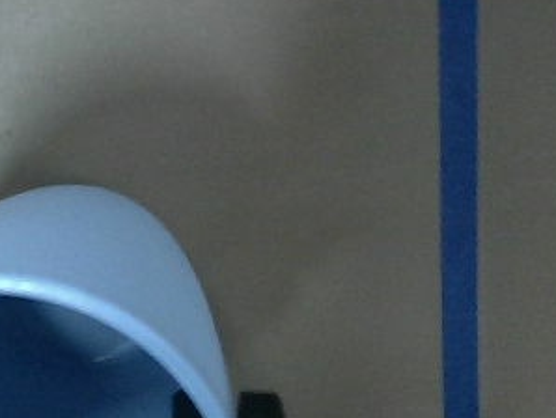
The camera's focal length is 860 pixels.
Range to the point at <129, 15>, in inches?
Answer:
roughly 8.3 inches
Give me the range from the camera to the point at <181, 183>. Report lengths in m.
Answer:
roughly 0.226 meters
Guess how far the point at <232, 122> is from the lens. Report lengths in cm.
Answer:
roughly 22.2 centimeters
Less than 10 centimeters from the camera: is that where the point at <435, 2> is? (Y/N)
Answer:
N
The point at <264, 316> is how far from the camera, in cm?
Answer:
roughly 24.1 centimeters
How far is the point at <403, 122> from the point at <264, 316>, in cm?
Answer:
roughly 6.5 centimeters
